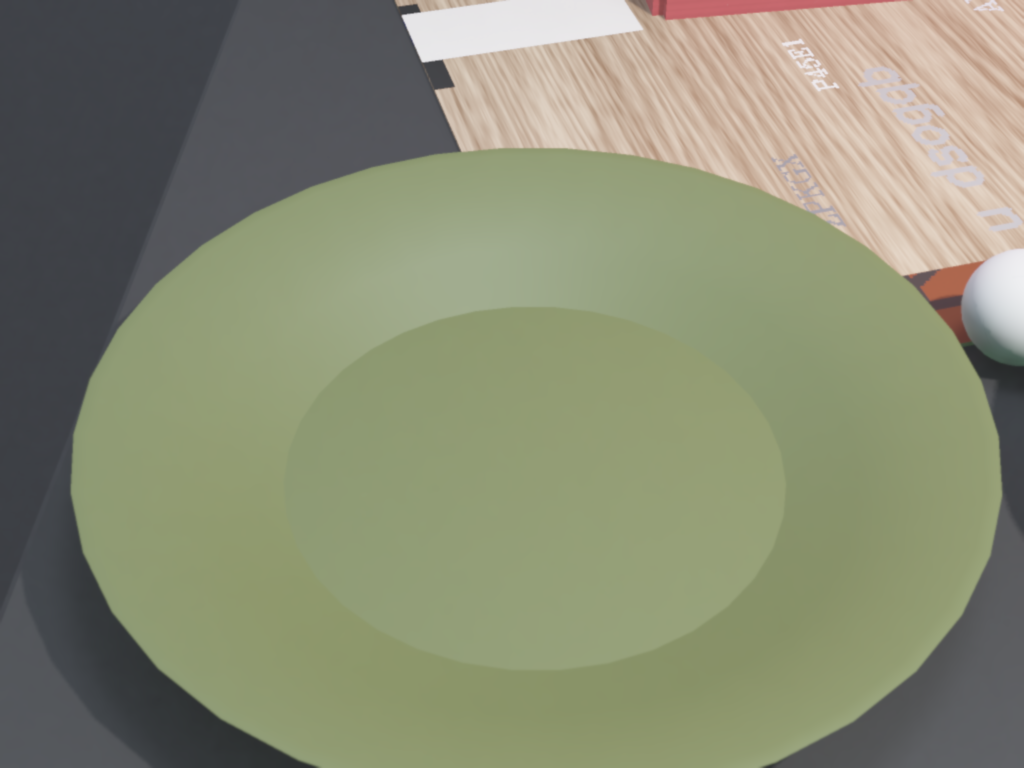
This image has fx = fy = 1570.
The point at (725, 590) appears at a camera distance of 315 millimeters.
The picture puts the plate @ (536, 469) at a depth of 340 millimeters.
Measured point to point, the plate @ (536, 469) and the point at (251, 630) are 75 millimeters apart.
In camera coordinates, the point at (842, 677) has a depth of 281 millimeters.
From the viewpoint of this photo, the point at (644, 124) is 444 millimeters away.
